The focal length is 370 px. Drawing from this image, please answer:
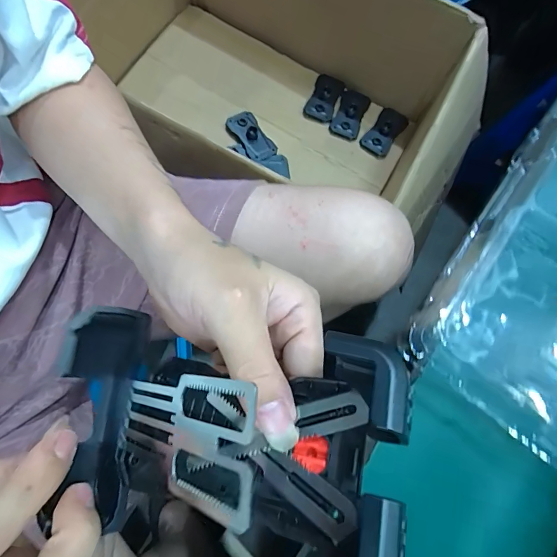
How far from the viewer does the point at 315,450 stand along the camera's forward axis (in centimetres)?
15.6

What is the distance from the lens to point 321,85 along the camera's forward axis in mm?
775

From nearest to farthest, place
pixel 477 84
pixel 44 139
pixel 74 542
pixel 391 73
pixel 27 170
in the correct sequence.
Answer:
pixel 74 542, pixel 44 139, pixel 27 170, pixel 477 84, pixel 391 73

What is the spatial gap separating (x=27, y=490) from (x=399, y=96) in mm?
860

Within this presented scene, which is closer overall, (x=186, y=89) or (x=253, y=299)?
(x=253, y=299)

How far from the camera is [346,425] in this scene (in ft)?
0.502

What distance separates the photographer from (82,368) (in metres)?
0.187

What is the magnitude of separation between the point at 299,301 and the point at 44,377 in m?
0.308

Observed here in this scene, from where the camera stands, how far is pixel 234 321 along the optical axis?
15.5cm

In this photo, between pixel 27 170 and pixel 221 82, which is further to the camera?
pixel 221 82

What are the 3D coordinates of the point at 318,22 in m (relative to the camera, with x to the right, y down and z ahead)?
(0.077, -0.497, 0.726)

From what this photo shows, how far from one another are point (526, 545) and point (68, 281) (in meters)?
0.393

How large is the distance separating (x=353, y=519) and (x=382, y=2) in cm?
73.7

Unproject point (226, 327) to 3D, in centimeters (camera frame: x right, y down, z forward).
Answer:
(-2.1, 2.0, 15.5)

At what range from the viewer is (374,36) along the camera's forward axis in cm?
68.9

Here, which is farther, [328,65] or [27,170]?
[328,65]

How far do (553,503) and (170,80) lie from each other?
2.835 ft

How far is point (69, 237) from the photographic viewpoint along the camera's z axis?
34.6cm

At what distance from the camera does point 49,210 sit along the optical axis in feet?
1.065

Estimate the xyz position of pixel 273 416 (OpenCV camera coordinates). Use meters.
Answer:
(-0.002, 0.057, 0.155)

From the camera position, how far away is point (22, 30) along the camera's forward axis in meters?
0.228

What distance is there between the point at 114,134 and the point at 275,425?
205mm

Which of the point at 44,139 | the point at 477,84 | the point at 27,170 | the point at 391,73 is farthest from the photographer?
the point at 391,73
